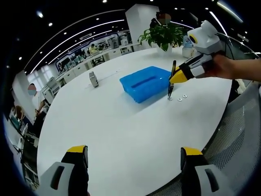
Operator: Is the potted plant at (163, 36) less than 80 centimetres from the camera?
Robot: yes
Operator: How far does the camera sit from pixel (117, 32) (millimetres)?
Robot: 3864 millimetres
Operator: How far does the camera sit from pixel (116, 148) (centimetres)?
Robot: 18.5 centimetres
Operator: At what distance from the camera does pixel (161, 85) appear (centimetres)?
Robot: 27.8 centimetres
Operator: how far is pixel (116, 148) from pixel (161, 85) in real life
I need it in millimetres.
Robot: 234 millimetres
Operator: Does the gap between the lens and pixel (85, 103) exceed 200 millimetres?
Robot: yes
